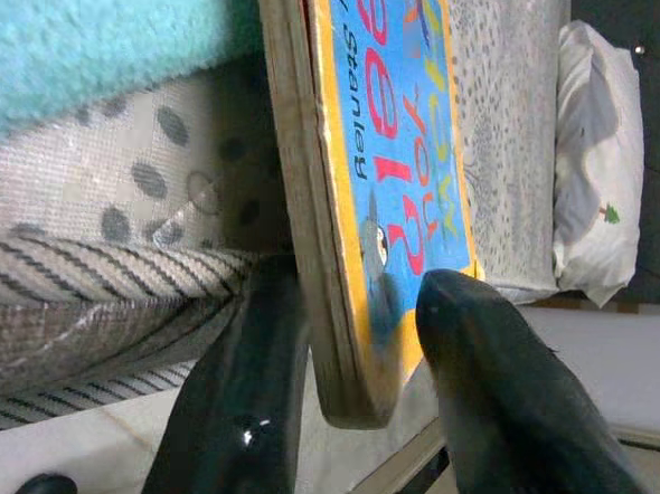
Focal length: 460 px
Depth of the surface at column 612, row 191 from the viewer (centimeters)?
95.7 cm
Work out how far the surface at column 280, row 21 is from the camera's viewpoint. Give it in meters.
0.081 m
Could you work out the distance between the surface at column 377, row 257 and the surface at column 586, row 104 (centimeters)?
107.5 cm
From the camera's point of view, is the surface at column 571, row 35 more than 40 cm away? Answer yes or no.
yes
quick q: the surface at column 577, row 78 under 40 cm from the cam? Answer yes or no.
no
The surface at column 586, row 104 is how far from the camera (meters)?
0.972 m
